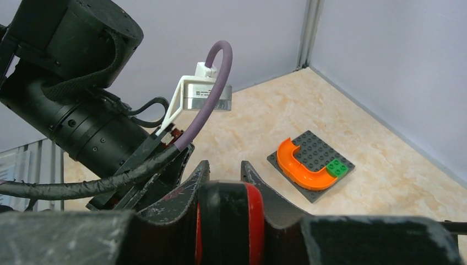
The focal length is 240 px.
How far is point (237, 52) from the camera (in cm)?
65.7
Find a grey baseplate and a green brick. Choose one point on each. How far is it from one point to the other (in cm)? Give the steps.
Grey baseplate: at (316, 154), depth ≈ 50.0 cm
Green brick: at (336, 168), depth ≈ 45.7 cm
Gap in the image plane ≈ 3.3 cm
Depth gap = 50.0 − 45.7 = 4.3 cm
Distance = √(gap in the image plane² + depth gap²) = √(3.3² + 4.3²) = 5.4 cm
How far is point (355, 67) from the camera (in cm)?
61.8
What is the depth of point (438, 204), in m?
0.431
